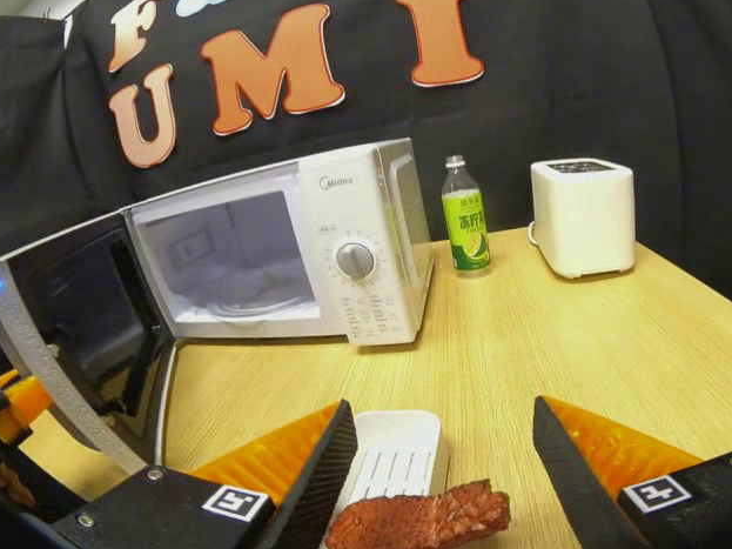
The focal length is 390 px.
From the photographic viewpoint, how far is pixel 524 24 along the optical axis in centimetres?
56.9

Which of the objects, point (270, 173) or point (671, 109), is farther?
point (671, 109)

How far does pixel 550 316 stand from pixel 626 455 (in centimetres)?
34.5

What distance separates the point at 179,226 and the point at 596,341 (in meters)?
0.65

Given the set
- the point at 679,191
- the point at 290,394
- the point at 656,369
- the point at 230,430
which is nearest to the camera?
the point at 656,369

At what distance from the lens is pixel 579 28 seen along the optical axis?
21.10 inches

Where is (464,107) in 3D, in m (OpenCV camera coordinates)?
(0.197, -0.397, 0.691)

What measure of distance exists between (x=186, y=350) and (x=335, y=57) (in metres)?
0.73

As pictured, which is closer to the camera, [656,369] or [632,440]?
[632,440]

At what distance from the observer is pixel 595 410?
0.784ft

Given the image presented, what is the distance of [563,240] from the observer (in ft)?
1.45

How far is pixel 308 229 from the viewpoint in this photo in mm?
420

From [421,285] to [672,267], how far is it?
367 mm

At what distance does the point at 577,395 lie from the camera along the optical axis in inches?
10.40

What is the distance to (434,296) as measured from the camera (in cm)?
54.7

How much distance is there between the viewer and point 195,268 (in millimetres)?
639

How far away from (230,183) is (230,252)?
33.3 centimetres

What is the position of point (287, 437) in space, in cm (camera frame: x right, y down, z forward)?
(-3.1, 6.8, 12.3)

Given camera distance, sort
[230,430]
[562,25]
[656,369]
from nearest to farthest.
[656,369], [230,430], [562,25]

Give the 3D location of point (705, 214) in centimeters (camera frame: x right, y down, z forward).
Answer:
(73.9, -13.2, 55.6)

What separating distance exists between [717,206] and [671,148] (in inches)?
7.53

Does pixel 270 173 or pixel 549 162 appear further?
pixel 549 162

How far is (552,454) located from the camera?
106mm
